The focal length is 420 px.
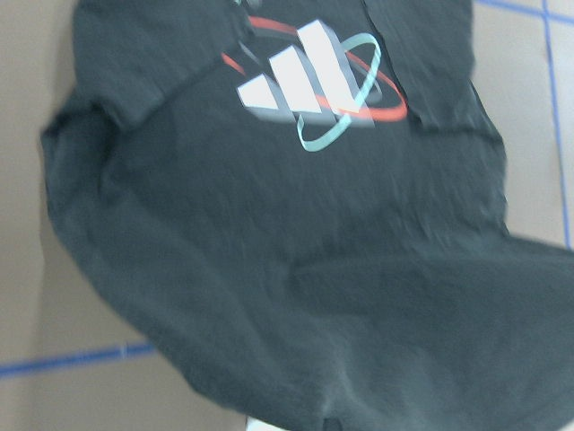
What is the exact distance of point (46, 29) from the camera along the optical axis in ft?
1.16

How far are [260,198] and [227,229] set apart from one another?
0.04m

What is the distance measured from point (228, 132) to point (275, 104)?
0.06 metres

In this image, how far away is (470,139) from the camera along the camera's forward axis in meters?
0.52

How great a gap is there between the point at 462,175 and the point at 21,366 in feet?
1.61

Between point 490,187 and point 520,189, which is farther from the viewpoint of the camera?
point 520,189

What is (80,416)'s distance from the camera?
35.0 cm

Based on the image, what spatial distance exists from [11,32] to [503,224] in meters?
0.55

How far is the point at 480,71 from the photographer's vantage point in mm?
543

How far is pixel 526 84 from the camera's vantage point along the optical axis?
0.58 m

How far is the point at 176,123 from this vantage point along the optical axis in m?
0.38

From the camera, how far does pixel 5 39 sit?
344mm

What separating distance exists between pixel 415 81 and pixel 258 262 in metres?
0.29

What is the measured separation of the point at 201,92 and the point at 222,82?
0.02m

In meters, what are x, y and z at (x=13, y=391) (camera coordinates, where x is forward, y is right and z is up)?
(0.336, -0.222, -0.141)

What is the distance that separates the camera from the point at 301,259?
40.7 centimetres

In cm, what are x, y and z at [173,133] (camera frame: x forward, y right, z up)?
(37.3, -10.2, 7.6)

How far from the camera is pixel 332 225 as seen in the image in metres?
0.42

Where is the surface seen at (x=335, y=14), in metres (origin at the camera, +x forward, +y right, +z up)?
(0.452, 0.053, 0.220)

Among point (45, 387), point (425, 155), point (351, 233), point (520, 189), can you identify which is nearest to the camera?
point (45, 387)

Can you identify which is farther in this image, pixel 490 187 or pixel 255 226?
pixel 490 187

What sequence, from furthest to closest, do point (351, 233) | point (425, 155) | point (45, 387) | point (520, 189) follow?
point (520, 189), point (425, 155), point (351, 233), point (45, 387)

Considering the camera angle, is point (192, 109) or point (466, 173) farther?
point (466, 173)
